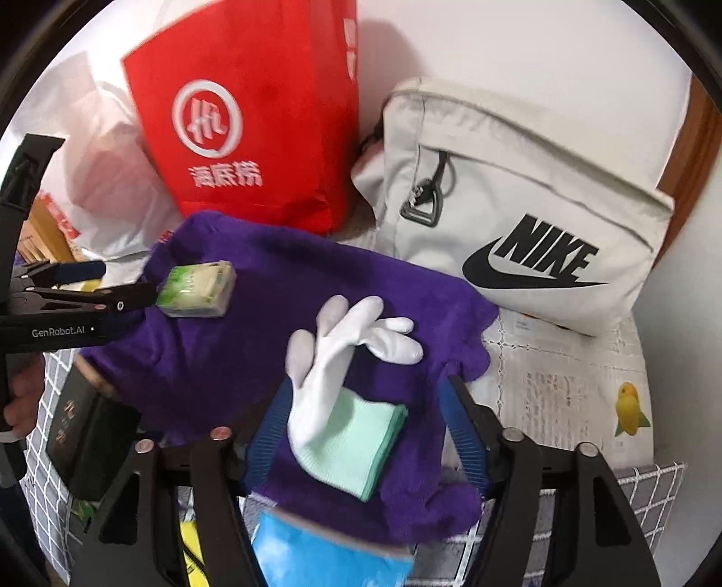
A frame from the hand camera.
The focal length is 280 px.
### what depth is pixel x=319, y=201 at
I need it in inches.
About 9.8 inches from the camera.

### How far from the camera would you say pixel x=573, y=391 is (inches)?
I'd estimate 7.9 inches.

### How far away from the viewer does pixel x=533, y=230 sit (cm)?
18.5 centimetres or so.

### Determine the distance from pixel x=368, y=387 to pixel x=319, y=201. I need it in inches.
Straight line: 6.9 inches.

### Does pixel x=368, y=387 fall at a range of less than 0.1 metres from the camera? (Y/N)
N.

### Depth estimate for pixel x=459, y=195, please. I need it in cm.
Approximately 19.7 centimetres.

